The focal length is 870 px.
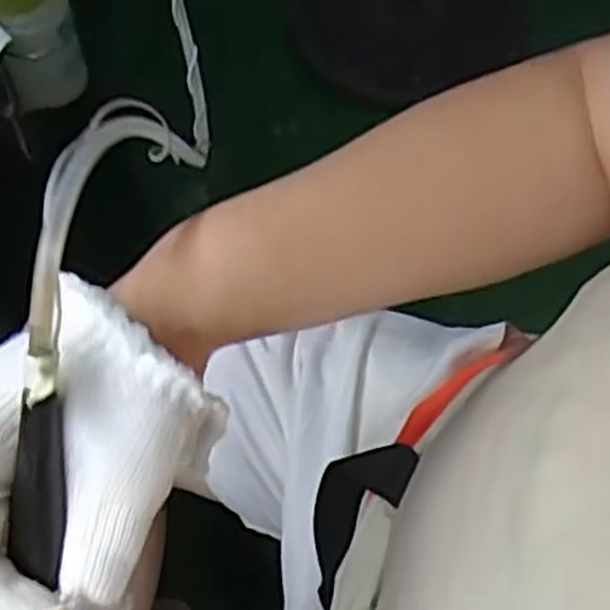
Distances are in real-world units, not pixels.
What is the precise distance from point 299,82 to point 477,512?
129.5 cm

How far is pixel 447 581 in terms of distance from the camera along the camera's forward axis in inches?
11.32

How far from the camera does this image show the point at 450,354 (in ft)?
1.745

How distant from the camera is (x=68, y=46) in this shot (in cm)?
75.9

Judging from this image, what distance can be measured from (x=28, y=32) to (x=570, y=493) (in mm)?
622

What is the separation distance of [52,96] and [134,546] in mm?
621

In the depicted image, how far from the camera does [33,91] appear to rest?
774mm

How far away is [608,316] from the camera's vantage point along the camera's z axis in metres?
0.260

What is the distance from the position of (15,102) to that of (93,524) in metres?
0.605

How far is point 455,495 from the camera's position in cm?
31.6

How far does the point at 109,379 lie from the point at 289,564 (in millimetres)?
304

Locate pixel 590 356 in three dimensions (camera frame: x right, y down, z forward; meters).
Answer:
(0.082, 0.015, 0.255)

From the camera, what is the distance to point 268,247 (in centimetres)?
29.6

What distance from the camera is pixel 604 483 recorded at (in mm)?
232

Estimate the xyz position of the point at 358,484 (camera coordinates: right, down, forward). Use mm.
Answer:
(28, 95, 458)

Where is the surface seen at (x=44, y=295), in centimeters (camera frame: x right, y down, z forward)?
(-7.3, -0.2, 24.0)

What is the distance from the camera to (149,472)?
0.845 feet

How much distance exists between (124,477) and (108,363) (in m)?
0.035
